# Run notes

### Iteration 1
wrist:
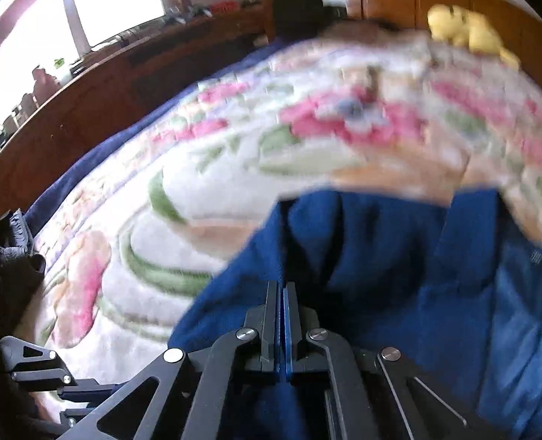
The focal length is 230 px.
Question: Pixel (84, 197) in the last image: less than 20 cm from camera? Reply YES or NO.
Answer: NO.

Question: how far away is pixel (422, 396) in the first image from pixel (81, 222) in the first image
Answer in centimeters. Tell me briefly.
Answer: Roughly 42.5 cm in a straight line.


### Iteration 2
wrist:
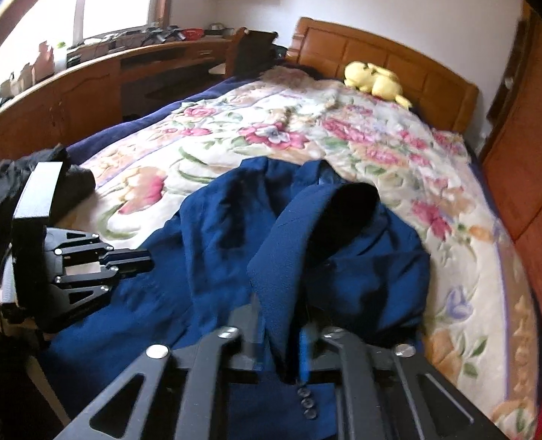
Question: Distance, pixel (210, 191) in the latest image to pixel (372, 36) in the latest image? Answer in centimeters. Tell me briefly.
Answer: 156.9 cm or so.

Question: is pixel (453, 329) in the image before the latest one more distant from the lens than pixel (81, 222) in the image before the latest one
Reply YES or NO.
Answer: NO.

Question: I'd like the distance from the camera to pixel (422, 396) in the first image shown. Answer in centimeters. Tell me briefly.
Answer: It's 4.4 cm away.

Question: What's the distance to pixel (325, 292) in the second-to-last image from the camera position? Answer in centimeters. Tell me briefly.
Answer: The depth is 12.8 cm.

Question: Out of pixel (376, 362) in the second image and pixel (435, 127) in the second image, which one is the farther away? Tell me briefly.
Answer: Pixel (435, 127) in the second image is further.

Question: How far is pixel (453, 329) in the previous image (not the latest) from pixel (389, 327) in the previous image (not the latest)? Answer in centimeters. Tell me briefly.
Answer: Straight line: 4.1 cm.

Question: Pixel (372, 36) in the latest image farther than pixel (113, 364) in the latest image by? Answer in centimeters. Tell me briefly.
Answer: About 91.4 cm further away.

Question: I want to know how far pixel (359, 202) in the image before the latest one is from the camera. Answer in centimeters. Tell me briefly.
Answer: It's roughly 14.6 cm from the lens.

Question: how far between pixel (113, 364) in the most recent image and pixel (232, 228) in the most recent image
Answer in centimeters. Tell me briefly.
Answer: Approximately 27.7 cm.

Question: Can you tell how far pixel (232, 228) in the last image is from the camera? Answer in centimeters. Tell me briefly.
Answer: Somewhere near 38.0 cm.

